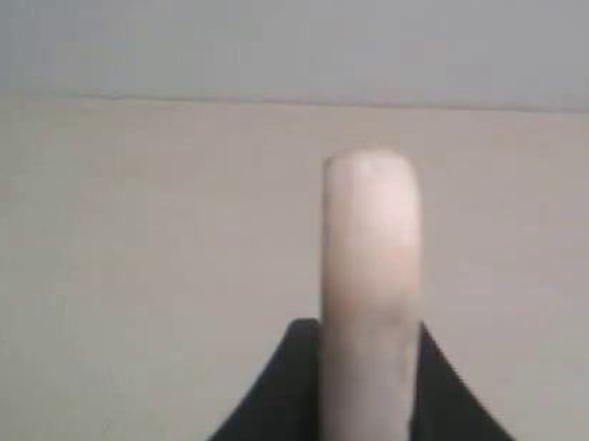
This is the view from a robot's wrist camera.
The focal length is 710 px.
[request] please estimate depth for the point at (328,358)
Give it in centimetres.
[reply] 8.6 centimetres.
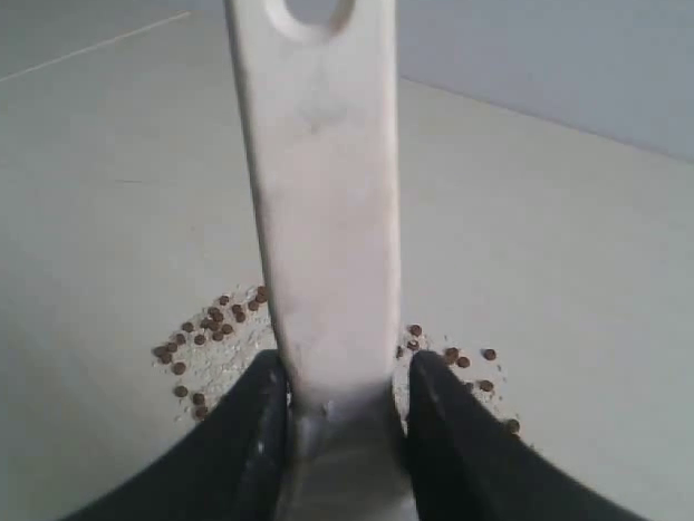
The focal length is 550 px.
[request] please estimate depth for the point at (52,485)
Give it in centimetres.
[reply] 32.6 centimetres.
